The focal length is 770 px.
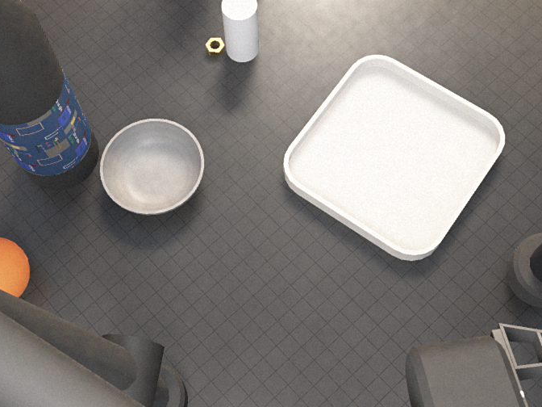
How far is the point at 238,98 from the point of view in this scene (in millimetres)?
887

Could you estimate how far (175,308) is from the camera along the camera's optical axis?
0.795m

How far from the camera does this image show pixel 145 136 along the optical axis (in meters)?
0.855

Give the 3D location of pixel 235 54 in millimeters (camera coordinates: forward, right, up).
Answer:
(893, -42, 173)

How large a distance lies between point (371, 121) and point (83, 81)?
340 mm

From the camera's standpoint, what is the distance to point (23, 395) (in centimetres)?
38.6

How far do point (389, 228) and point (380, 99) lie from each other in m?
0.156

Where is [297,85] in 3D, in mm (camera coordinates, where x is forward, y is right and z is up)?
(893, 30, 137)

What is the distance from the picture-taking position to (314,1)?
0.936 m

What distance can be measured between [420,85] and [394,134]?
68mm

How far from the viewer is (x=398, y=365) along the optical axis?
0.771 m

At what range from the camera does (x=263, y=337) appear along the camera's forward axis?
2.568ft

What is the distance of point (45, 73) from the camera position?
672 millimetres

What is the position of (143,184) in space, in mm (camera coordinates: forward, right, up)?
(843, -141, 21)

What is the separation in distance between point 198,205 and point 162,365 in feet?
0.606

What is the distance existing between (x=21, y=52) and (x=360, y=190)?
1.266 feet

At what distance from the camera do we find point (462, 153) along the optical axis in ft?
2.803
